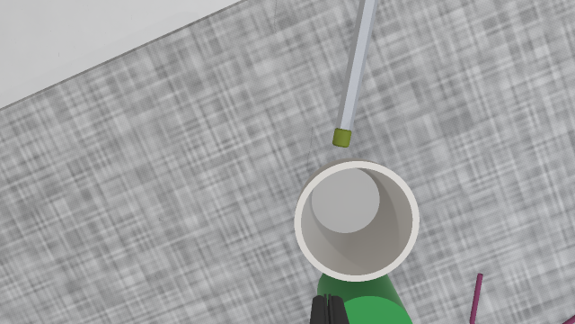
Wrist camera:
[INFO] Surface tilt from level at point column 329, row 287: 90 deg
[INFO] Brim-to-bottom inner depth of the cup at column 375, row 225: 43 mm
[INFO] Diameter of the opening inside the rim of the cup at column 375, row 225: 53 mm
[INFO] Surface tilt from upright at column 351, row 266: 3 deg
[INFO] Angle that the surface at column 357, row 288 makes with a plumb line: 0 deg
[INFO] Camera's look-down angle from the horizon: 81 deg
